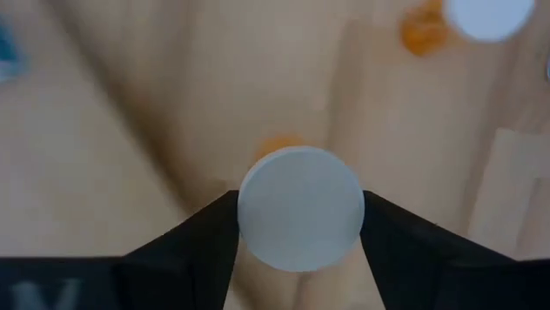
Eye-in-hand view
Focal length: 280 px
Between the point at x=164, y=26 and the point at x=20, y=179, the one lying at greater depth is the point at x=164, y=26.
The point at x=507, y=149 appears at a camera distance of two hundred thirty-two millimetres.
The estimated distance from the point at x=164, y=26 to the point at x=20, y=179 is one hundred forty millimetres.
The distance from the camera to the point at x=124, y=191 is one hundred eighty-two millimetres.
Looking through the camera, the point at x=413, y=90 is about two hundred twenty-one millimetres away.
The z-distance from the camera to the point at x=319, y=223 is ninety-seven millimetres.
